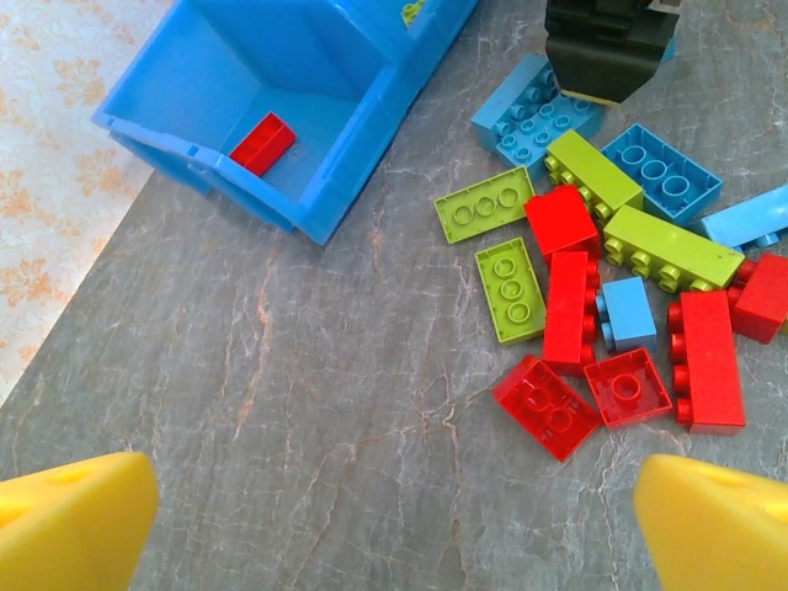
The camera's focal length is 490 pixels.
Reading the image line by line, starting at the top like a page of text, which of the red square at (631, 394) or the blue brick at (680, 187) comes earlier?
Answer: The blue brick.
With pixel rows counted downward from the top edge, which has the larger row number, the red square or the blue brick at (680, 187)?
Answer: The red square.
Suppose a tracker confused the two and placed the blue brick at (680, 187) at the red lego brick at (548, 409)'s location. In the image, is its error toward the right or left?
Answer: Left.
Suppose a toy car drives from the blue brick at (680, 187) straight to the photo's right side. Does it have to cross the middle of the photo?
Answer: No.
